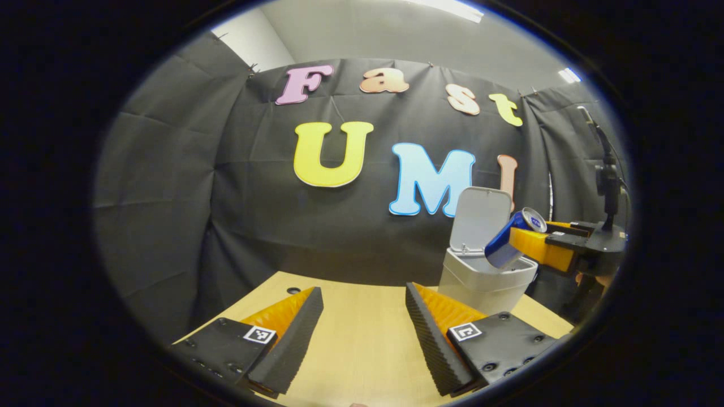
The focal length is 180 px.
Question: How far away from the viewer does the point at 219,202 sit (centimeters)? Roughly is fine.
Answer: about 77 centimeters

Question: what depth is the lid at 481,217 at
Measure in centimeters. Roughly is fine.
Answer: about 47 centimeters

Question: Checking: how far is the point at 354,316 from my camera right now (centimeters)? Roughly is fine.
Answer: about 51 centimeters

